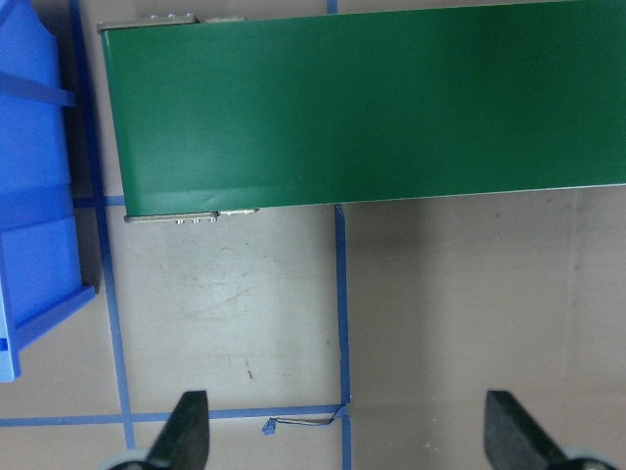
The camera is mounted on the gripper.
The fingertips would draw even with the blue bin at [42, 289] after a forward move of 230 millimetres.
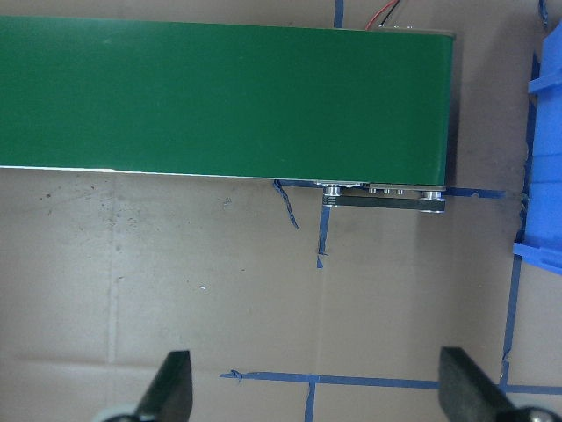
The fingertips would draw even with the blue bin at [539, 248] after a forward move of 292 millimetres.
